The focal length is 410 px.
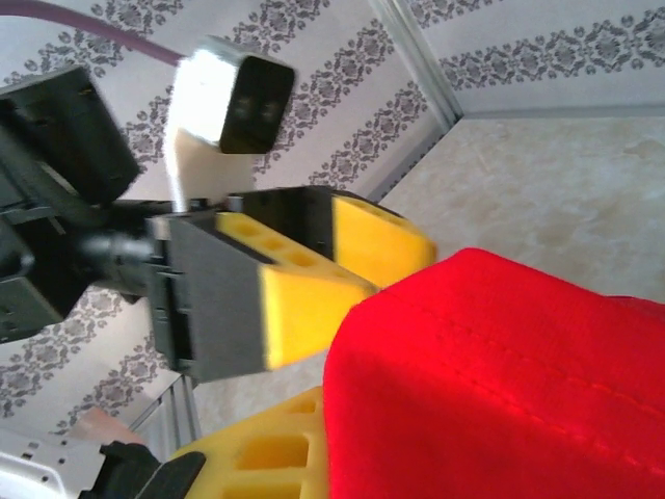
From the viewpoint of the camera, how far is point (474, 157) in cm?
66.4

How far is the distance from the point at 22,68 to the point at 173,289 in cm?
60.5

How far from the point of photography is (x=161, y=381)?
0.761 m

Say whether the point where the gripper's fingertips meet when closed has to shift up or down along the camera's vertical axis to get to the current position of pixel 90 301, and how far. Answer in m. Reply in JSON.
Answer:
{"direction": "down", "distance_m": 0.044}

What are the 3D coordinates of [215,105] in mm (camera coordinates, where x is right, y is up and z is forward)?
(-47, 60, 164)

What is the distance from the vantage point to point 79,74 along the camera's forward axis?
0.611ft

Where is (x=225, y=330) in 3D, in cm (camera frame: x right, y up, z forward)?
(-3.6, -2.5, 13.7)

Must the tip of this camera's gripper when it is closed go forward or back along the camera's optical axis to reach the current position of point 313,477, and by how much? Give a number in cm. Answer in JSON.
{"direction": "back", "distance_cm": 3.6}

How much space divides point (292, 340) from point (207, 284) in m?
0.035

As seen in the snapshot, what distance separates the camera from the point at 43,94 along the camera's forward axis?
17.4 centimetres

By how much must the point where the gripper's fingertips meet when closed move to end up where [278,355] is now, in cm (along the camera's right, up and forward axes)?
(-1.7, 0.4, 3.5)

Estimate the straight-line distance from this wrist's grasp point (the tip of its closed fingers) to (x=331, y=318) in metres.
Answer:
0.039

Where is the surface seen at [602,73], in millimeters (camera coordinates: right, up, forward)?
(361, 242, 542)

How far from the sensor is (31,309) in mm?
220

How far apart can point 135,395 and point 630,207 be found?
810mm

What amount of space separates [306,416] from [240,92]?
0.438 ft

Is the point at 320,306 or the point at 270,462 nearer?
the point at 270,462

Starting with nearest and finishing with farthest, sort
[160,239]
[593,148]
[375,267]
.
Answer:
[160,239]
[375,267]
[593,148]

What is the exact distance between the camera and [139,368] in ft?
2.422

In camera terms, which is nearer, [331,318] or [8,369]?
[331,318]

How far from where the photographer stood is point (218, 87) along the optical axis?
0.162 meters

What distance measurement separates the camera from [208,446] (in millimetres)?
65

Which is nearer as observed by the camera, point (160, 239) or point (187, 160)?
point (160, 239)

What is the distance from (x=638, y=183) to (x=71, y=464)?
2.132 ft

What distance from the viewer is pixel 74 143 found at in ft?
0.614

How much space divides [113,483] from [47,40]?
57.3 centimetres

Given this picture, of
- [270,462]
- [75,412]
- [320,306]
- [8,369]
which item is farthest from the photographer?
[75,412]
